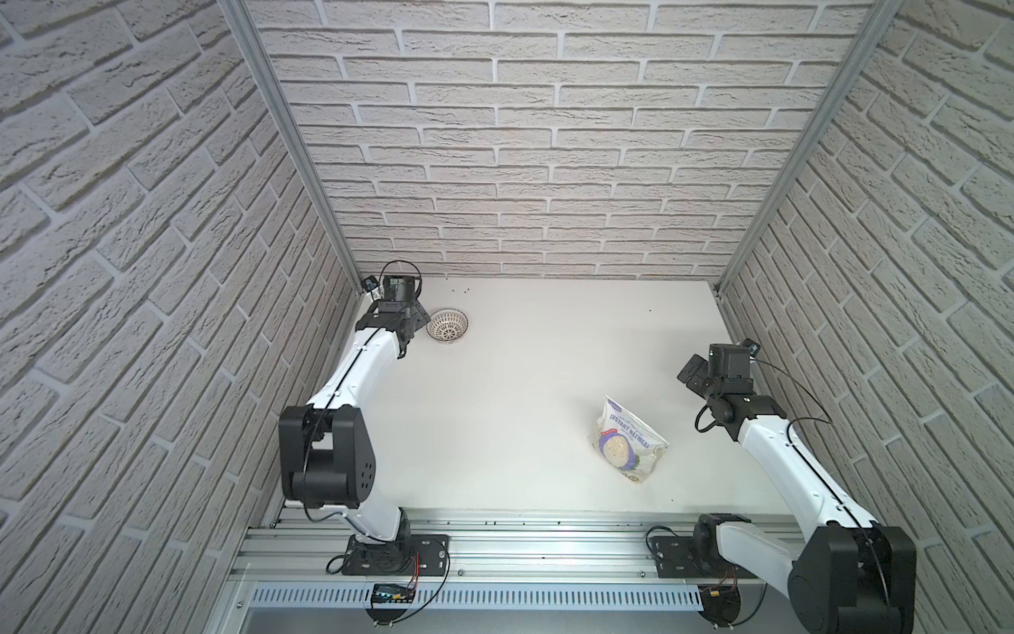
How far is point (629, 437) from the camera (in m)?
0.758
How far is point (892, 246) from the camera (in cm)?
69.0
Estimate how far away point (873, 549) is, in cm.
39.6
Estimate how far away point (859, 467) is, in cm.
76.1
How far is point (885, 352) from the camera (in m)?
0.703
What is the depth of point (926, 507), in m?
0.634
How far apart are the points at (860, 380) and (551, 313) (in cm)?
72.6
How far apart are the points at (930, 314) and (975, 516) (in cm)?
30.6
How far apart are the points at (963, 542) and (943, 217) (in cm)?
50.1
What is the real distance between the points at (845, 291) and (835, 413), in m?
0.262
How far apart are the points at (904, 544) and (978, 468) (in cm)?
31.7
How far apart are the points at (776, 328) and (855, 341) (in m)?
0.242
